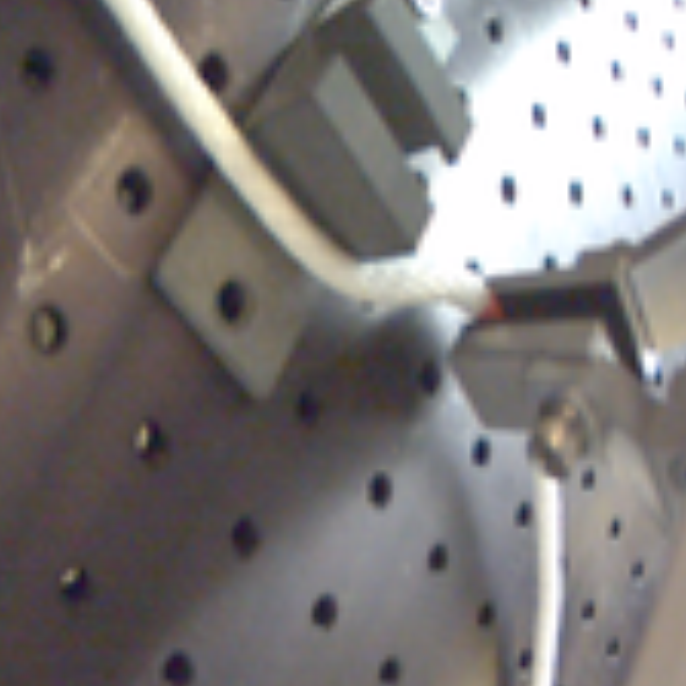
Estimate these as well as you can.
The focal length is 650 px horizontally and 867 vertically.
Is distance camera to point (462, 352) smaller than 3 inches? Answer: No.
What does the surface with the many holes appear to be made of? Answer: It appears to be made of metal.
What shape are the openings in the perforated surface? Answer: The openings are round.
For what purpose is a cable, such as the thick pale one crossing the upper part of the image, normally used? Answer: A cable is normally used to carry electrical power or signals.
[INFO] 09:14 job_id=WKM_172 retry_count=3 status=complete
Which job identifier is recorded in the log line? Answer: WKM_172
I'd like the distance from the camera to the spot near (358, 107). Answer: 4.2 inches.
